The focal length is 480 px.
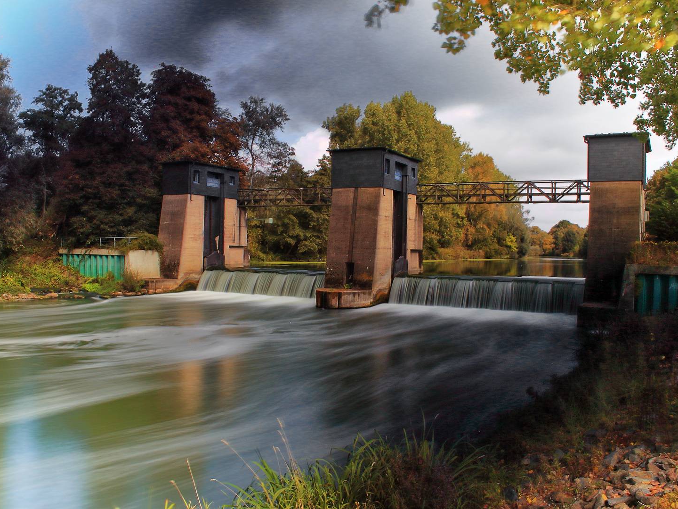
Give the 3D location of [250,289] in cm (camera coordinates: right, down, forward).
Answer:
(-449, 177, 2445)

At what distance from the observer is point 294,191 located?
4212 centimetres

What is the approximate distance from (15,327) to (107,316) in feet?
10.2

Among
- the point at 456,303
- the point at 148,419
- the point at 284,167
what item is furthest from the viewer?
the point at 284,167

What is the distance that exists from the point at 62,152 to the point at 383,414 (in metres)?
44.7

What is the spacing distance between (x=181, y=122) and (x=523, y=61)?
30702 millimetres

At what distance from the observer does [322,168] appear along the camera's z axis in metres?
48.5

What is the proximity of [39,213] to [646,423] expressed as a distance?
4124 centimetres

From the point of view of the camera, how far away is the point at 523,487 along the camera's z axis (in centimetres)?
444

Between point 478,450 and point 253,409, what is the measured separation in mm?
4462

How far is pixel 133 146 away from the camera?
3088cm

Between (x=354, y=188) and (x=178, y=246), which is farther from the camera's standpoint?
(x=178, y=246)

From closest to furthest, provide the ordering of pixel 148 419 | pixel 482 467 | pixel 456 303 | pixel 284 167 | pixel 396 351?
pixel 482 467, pixel 148 419, pixel 396 351, pixel 456 303, pixel 284 167

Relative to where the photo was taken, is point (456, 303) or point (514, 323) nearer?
point (514, 323)

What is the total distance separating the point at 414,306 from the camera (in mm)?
20390

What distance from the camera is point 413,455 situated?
4.48m

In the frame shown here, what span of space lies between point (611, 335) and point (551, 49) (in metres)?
6.17

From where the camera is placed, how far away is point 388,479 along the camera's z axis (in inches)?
165

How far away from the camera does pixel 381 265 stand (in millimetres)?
20844

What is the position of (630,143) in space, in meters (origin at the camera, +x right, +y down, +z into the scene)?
(9.78, -3.72, 16.19)

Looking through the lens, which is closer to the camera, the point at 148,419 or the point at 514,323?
the point at 148,419

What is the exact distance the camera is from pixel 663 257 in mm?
12577

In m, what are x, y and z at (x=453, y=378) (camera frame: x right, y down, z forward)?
(2.44, 2.64, 10.30)
